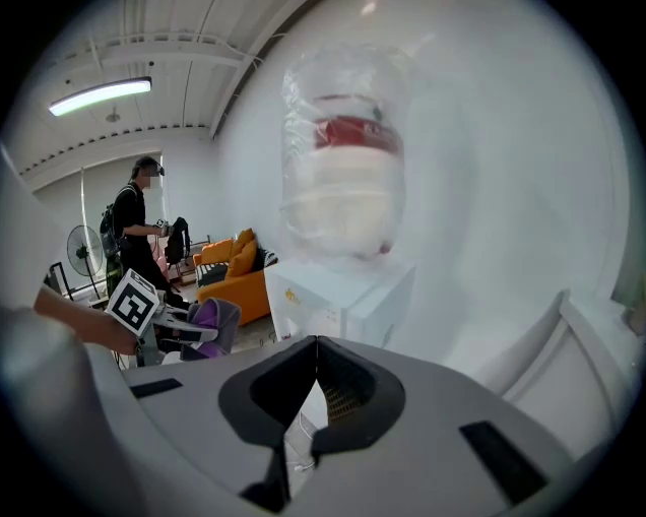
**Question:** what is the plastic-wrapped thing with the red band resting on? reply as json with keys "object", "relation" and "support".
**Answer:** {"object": "plastic-wrapped thing with a red band", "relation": "on", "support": "white box"}

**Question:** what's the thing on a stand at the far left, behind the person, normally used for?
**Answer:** it's a fan, used for blowing air to keep people cool.

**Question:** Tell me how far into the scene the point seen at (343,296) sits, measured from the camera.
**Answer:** 227 mm

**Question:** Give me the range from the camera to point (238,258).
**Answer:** 1044 mm

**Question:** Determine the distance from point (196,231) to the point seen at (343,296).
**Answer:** 3140 mm

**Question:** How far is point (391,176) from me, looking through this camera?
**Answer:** 232 mm

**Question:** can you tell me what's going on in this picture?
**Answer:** a gripper's wide-angle view of a bright room shows a plastic-wrapped item on a white box, with a person in dark clothes standing near an orange sofa in the background.

